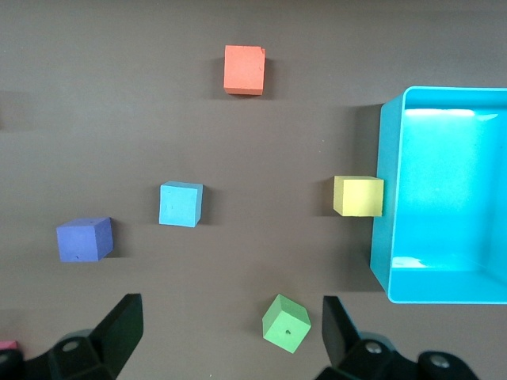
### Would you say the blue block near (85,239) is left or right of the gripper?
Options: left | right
left

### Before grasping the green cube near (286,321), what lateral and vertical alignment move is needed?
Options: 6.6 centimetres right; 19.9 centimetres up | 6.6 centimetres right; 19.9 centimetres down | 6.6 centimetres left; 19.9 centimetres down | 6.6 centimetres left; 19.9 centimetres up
6.6 centimetres right; 19.9 centimetres down

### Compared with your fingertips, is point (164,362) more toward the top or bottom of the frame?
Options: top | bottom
bottom

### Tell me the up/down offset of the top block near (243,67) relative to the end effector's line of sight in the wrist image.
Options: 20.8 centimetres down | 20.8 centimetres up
20.8 centimetres up

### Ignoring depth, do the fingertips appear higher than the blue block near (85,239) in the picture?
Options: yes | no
no

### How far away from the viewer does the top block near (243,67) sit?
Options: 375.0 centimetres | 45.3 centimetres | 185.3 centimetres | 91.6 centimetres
45.3 centimetres

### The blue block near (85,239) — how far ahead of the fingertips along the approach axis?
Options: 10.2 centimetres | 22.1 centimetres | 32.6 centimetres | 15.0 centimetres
32.6 centimetres

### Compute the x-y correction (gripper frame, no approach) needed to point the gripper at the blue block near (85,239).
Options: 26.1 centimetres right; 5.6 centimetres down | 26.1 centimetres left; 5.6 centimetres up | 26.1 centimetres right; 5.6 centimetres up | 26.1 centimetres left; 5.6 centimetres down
26.1 centimetres left; 5.6 centimetres down

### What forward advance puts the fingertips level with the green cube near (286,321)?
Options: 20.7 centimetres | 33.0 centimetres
33.0 centimetres

